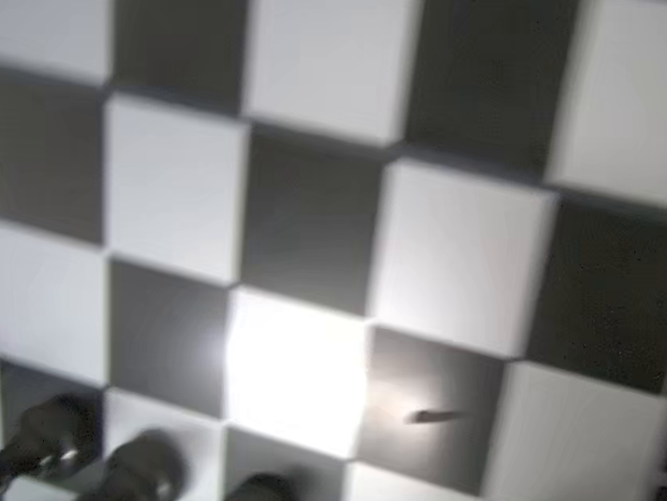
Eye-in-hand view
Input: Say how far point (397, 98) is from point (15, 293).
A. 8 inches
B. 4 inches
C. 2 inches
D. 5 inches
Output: B.
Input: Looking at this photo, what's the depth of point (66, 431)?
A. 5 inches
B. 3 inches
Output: A.
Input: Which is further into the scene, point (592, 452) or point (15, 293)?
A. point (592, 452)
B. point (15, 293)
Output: B.
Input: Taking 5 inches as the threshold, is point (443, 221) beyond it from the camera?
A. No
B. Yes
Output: A.
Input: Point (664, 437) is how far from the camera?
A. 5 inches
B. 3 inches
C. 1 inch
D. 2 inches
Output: B.
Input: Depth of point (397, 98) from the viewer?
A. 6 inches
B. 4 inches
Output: B.
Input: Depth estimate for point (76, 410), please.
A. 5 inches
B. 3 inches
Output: A.
